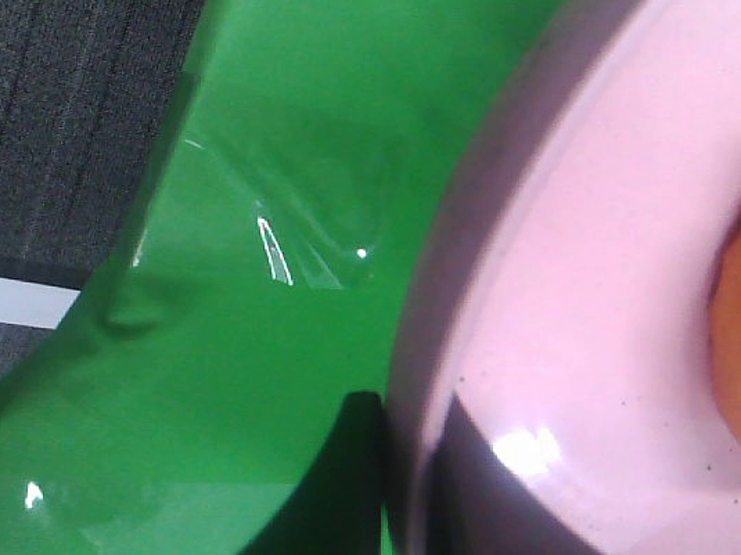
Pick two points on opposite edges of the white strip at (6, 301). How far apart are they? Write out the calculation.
Actual size ≈ 5.0 cm
Edge pixels: (3, 322), (10, 280)
Apparent size = √((10 − 3)² + (322 − 280)²) = 43 px
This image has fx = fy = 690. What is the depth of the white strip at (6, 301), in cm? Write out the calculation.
Depth = focal length × actual size / apparent size = 690 × 5.0 / 43 = 80.2 cm
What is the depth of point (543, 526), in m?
0.075
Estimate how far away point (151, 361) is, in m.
0.221
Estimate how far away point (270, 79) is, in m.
0.210
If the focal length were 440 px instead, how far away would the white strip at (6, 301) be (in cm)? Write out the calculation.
Depth = focal length × actual size / apparent size = 440 × 5.0 / 43 = 51.2 cm
